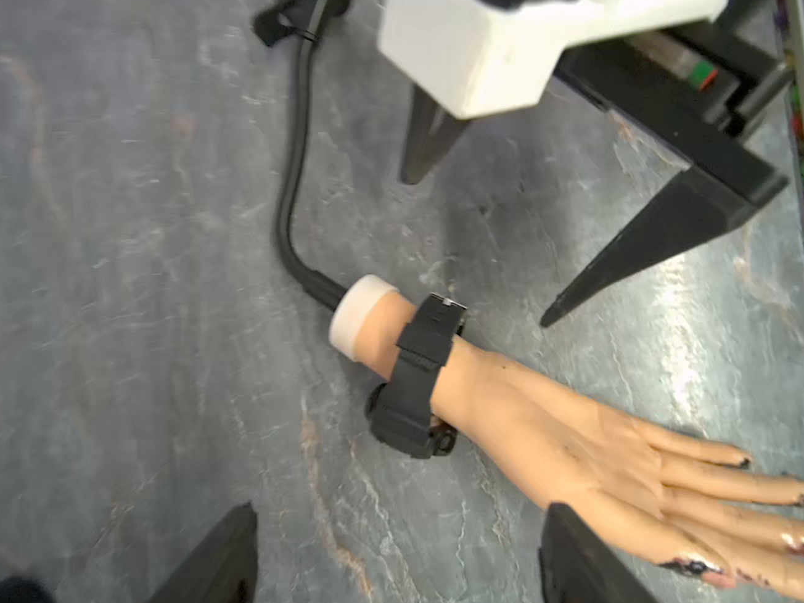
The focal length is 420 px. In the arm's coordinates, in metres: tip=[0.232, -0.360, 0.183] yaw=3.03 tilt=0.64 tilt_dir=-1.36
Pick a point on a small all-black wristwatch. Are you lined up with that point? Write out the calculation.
Small all-black wristwatch: pixel (406, 426)
Going straight down, the gripper lands at: (449, 426)
Error right in the picture ≈ -0.019 m
Error up in the picture ≈ 0.003 m
Picture right, in the arm's axes = (cos(yaw), sin(yaw)) = (cos(3.03), sin(3.03)) = (-0.994, 0.111)
Picture up, in the arm's axes = (-sin(yaw), cos(yaw)) = (-0.111, -0.994)
Move = error right × picture right + error up × picture up = -0.019 × (-0.994, 0.111) + 0.003 × (-0.111, -0.994) = (0.019, -0.005) m
Target = tip + move = (0.232, -0.360) + (0.019, -0.005) = (0.251, -0.365) m
Length of the move = √(0.019² + (-0.005)²) = 0.01965 m
Lined up (within 0.02 m)? 0.01965 < 0.02, so yes
